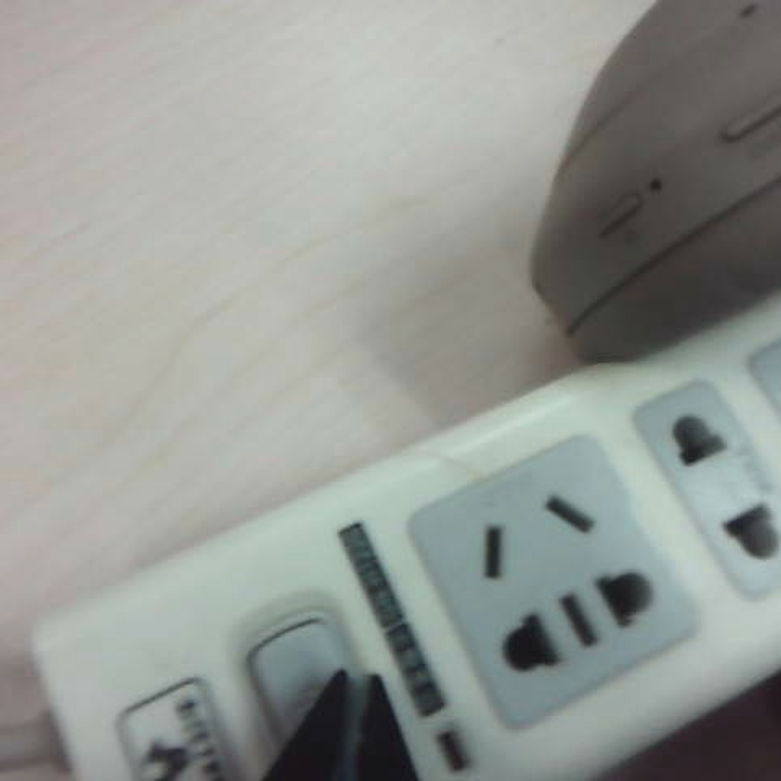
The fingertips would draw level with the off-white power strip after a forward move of 1.7 centimetres.
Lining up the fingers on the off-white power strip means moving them 3.1 centimetres to the right and 0.5 centimetres up.
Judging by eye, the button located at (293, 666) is 10.0 centimetres from the camera.
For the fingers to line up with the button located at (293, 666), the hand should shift 0.9 centimetres to the left.
